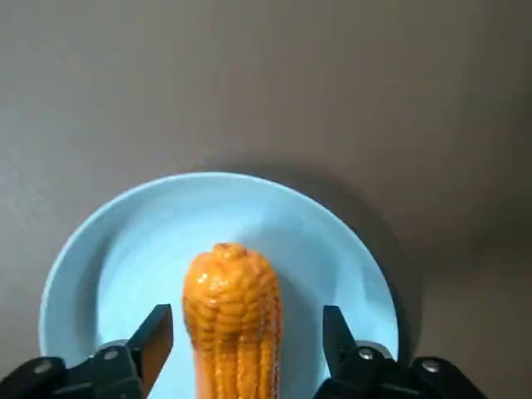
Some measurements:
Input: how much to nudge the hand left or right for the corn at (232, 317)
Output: 0.2 inches to the left
